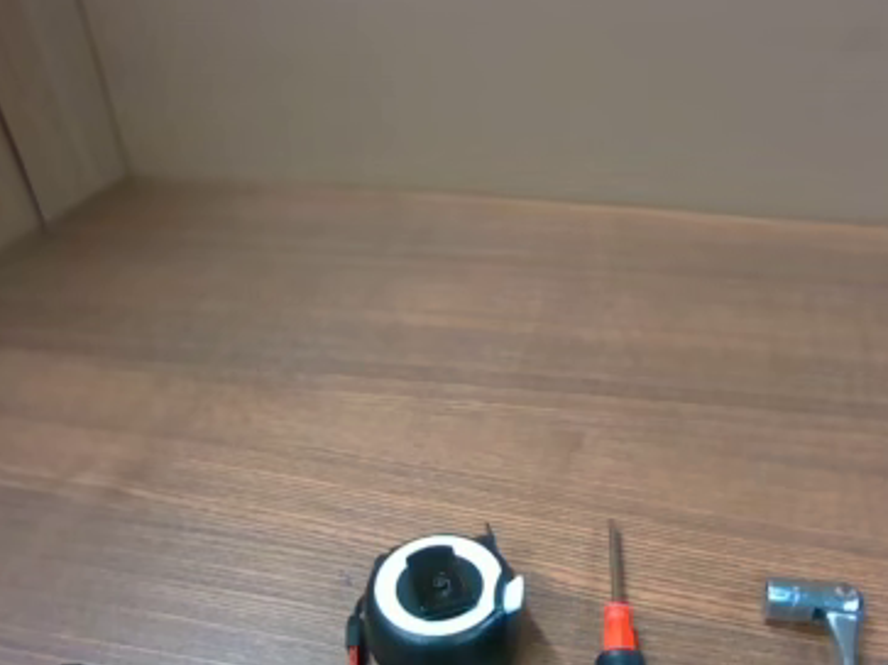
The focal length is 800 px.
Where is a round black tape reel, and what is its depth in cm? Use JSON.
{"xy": [446, 590], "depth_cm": 27.2}
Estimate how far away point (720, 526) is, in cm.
33.7
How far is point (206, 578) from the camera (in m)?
0.325
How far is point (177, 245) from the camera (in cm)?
58.7
